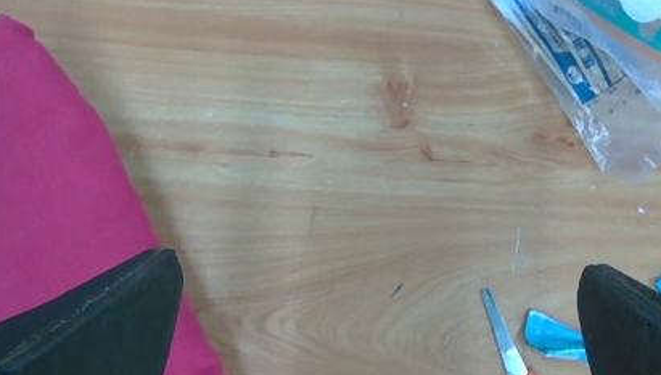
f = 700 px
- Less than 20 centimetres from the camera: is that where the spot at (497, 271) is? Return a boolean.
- false
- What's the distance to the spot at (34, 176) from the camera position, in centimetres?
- 27.9 centimetres from the camera.
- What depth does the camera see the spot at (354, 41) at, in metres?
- 0.351 metres from the camera.
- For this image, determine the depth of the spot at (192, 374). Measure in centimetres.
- It's roughly 28.5 centimetres from the lens.
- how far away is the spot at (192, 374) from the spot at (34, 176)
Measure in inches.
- ~3.9 inches
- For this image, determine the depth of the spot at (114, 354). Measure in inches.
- 4.6 inches from the camera.
